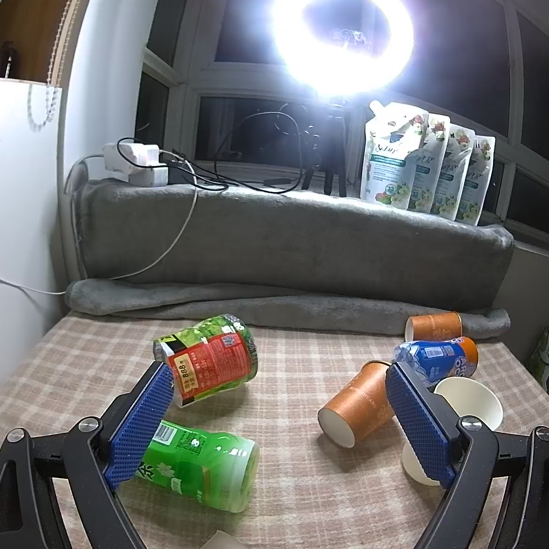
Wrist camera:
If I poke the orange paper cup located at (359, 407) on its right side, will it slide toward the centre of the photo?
yes
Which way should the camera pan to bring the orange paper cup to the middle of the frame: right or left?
right
